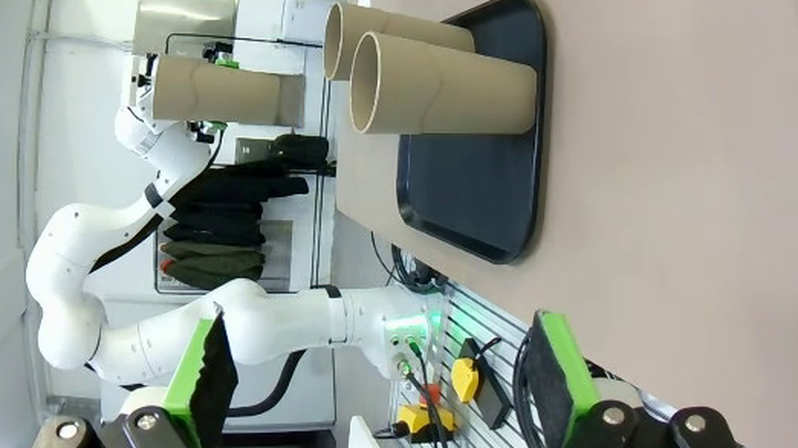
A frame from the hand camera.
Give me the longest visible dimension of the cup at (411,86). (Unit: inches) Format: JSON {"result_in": 6.6}
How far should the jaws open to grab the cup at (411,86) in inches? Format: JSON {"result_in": 2.8}
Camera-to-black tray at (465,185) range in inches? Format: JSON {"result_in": 24.4}
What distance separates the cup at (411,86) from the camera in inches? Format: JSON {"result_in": 17.0}
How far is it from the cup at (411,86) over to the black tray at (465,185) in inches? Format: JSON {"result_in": 8.6}
